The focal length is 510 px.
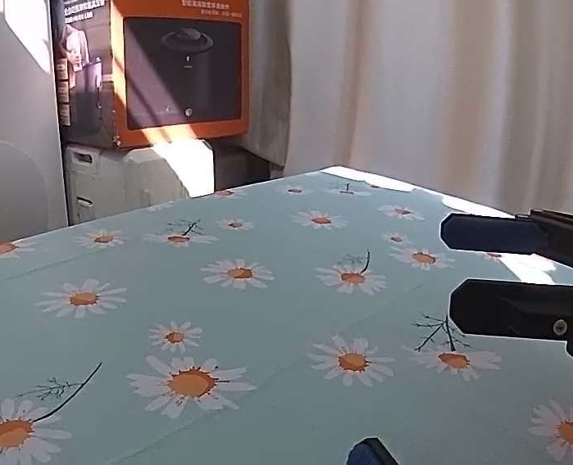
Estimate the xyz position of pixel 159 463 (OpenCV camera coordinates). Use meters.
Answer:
(-0.056, 0.108, 0.213)

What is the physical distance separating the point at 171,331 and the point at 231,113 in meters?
1.08

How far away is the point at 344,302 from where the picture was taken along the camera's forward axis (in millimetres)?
394

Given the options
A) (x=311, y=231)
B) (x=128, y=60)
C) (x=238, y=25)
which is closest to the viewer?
(x=311, y=231)

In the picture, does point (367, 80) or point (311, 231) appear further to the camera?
point (367, 80)

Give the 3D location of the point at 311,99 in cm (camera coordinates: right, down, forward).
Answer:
(7.7, -34.6, 129.9)

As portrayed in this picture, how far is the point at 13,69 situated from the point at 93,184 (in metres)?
0.37

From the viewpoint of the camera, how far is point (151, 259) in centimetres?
44.3

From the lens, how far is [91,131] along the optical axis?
1.15 metres

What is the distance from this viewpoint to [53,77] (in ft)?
3.87

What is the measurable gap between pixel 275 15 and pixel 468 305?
130.1 cm

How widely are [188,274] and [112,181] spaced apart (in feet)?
2.72

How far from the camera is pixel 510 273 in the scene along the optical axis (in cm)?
49.3

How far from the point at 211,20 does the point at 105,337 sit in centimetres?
108.1

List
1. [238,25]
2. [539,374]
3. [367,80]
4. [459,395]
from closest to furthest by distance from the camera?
[459,395] < [539,374] < [367,80] < [238,25]

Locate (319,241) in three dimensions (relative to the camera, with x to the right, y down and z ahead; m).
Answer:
(0.034, 0.008, 0.522)

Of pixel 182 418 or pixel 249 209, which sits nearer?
pixel 182 418

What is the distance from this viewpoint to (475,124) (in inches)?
39.56

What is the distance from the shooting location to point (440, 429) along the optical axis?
0.851 feet

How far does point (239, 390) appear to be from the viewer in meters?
0.28

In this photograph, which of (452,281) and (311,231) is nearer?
(452,281)

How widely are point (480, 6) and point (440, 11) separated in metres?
0.10

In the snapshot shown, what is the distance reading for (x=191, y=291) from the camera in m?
0.39
